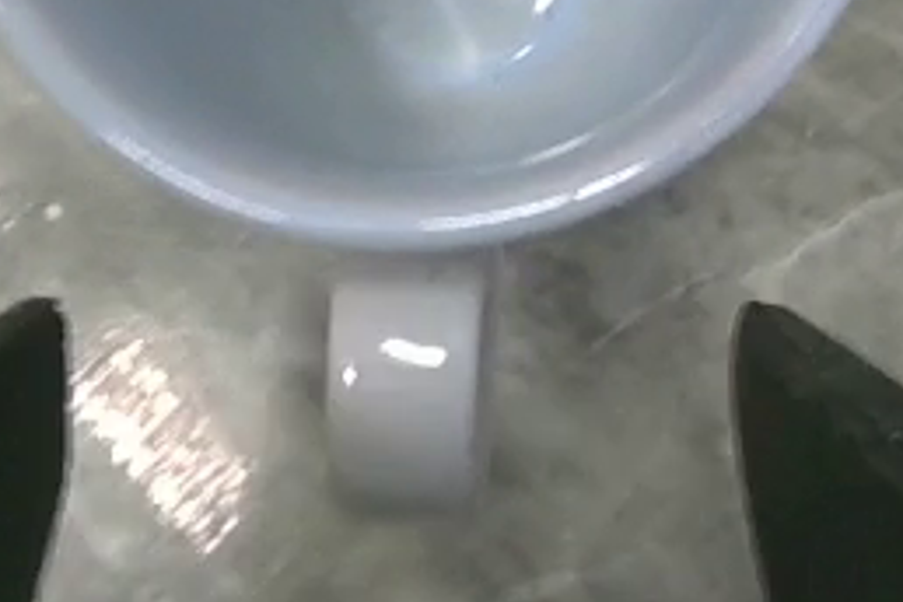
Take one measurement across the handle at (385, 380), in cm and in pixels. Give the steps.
Physical span ≈ 1.4 cm
Edges: (327, 379), (484, 384)
Apparent span = √((484 − 327)² + (384 − 379)²) = 157 px
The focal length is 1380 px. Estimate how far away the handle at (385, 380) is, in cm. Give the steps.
Distance from the camera = focal length × physical span / apparent span = 1380 × 1.4 / 157 = 12.3 cm
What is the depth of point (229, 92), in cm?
13.0
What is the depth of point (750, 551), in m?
0.200
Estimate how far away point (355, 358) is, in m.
0.121
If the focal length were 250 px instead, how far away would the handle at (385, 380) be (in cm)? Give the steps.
Distance from the camera = focal length × physical span / apparent span = 250 × 1.4 / 157 = 2.2 cm
